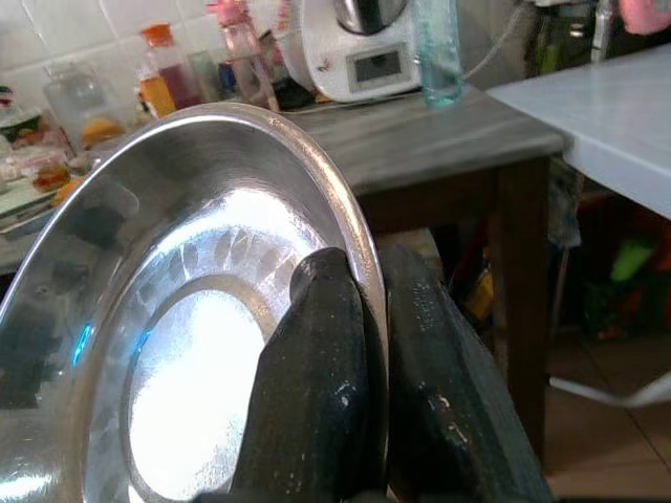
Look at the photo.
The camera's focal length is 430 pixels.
Distance of the round shiny steel plate at pixel (199,346) from the lens? No need to be exact. Reply in plain English.
The round shiny steel plate at pixel (199,346) sits 15 centimetres from the camera.
Is pixel (430,276) or pixel (24,406) the nearer one? Reply in plain English.
Of the two, pixel (430,276) and pixel (24,406), the one nearest the camera is pixel (430,276).
Tell me the distance from the viewpoint to pixel (66,316). No need to be exact. Reply in plain English.
The image puts pixel (66,316) at a depth of 17 centimetres.
